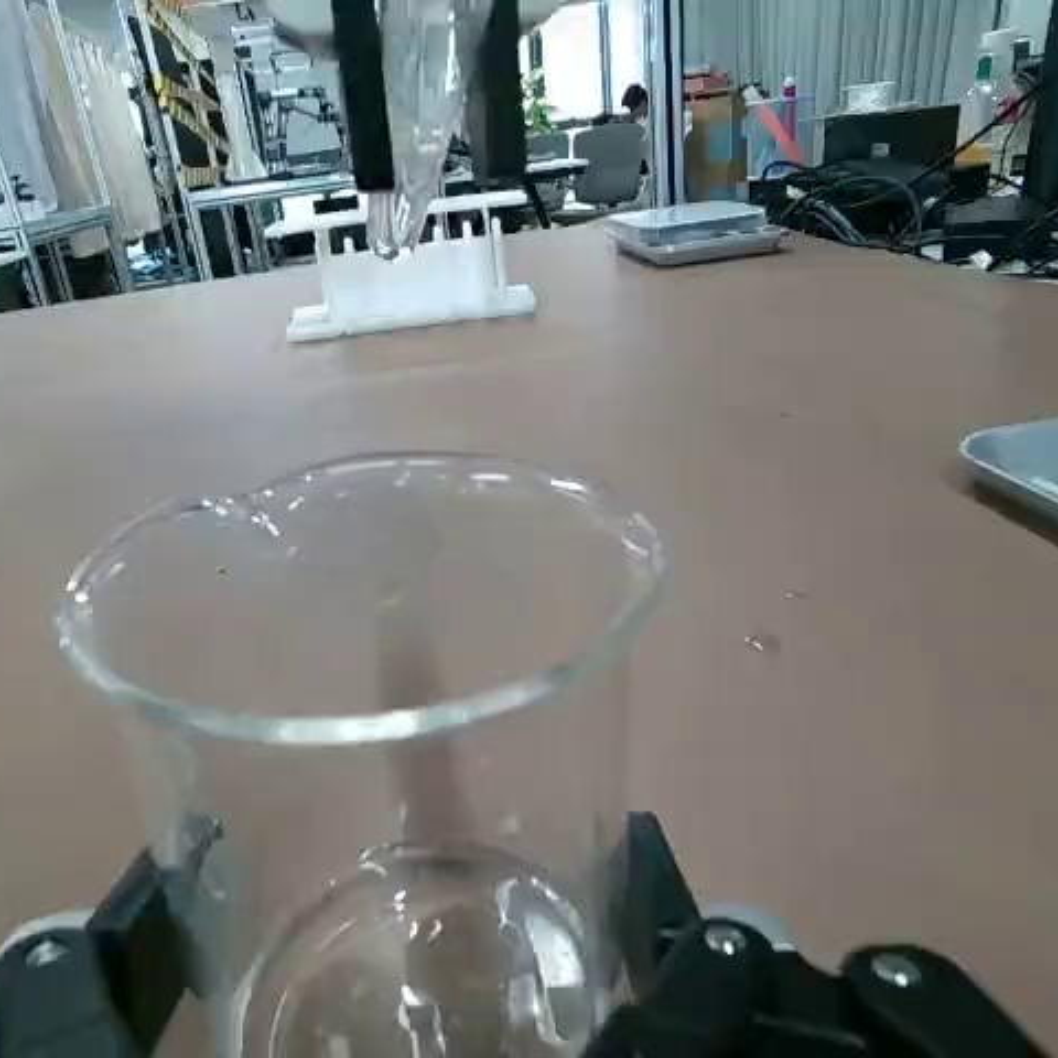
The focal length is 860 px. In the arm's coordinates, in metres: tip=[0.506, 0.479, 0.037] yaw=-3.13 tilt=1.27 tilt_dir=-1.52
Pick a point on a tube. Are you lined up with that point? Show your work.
Tube: at (415, 91)
Spot straight below the gripper: (442, 963)
Offset right in the picture ≈ 0.011 m (measured in the arm's xy plane; from this camera angle, the point appears left of the landing spot)
Offset up in the picture ≈ 0.106 m
Picture right, in the arm's axes = (cos(yaw), sin(yaw)) = (cos(-3.13), sin(-3.13)) = (-1.000, -0.012)
Picture up, in the arm's axes = (-sin(yaw), cos(yaw)) = (0.012, -1.000)
Move = offset right · picture right + offset up · picture up = 0.011 · (-1.000, -0.012) + 0.106 · (0.012, -1.000) = (-0.010, -0.106) m
New position = tip + move = (0.506, 0.479) + (-0.010, -0.106) = (0.496, 0.373) m
Length of the move = √((-0.010)² + (-0.106)²) = 0.106 m
Lined up (within 0.02 m)? 0.106 ≥ 0.02, so no
